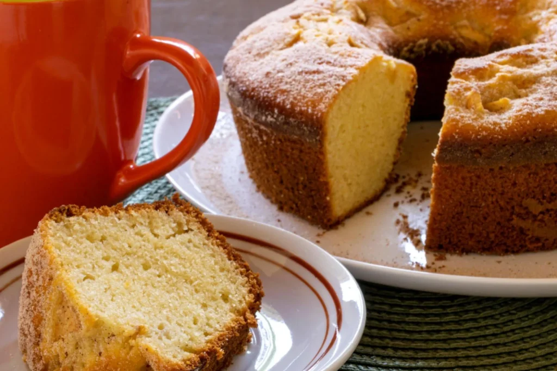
Q: Okay, how far behind the point at (115,262) does the point at (550,118) sit? Use a full sentence.
A: Compared with the point at (115,262), the point at (550,118) is farther from the lens by 77mm.
Q: Okay, how far behind the point at (17,42) does the point at (329,199) sit? Use a full sentence.
A: Compared with the point at (17,42), the point at (329,199) is farther from the lens by 104mm.
Q: What's the camera's distance to the mug handle? Use a full sentence.
A: In this image, the depth of the mug handle is roughly 484mm.
